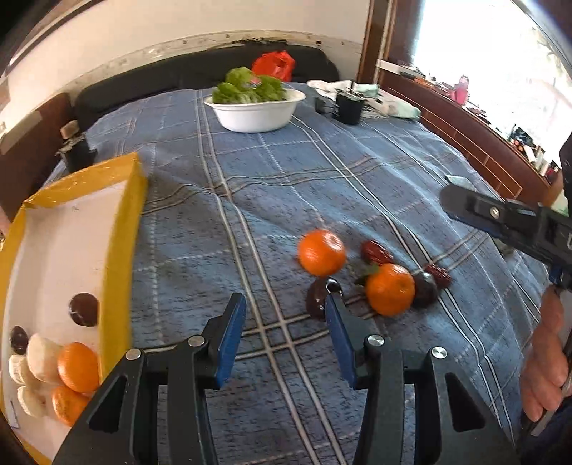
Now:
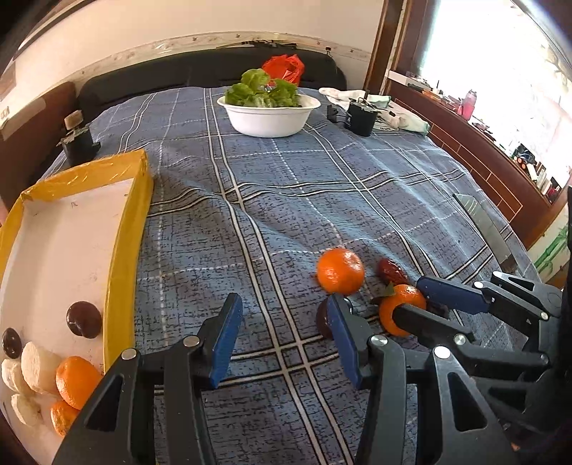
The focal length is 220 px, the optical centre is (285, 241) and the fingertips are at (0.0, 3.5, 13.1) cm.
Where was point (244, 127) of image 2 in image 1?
[230, 124]
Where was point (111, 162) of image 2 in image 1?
[106, 167]
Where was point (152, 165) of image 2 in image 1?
[146, 166]
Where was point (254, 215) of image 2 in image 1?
[241, 205]
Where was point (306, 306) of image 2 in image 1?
[289, 287]
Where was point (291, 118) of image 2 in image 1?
[277, 112]
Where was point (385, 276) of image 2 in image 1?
[369, 257]
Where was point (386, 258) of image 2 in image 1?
[371, 239]
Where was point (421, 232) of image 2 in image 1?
[409, 214]
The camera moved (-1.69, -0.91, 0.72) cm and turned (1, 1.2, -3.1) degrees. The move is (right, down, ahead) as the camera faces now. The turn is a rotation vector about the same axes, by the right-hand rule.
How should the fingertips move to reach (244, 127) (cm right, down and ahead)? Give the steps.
Same point in image 1: (230, 124)
Lens distortion: too large to triangulate
Depth ≈ 27.1 cm
Right of the camera ≈ -5.6 cm
Down from the camera ≈ -15.6 cm
From the fingertips = (right, down, depth) - fingertips = (-5.6, -15.6, 27.1) - (0.0, 3.5, 13.1) = (-5.6, -19.1, 14.0) cm
Between the fingers? no
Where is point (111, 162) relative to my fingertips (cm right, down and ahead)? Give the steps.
Same point in image 1: (106, 167)
Lens distortion: too large to triangulate
Depth ≈ 17.5 cm
Right of the camera ≈ -19.3 cm
Down from the camera ≈ -8.6 cm
From the fingertips = (right, down, depth) - fingertips = (-19.3, -8.6, 17.5) - (0.0, 3.5, 13.1) = (-19.3, -12.1, 4.4) cm
Between the fingers? no
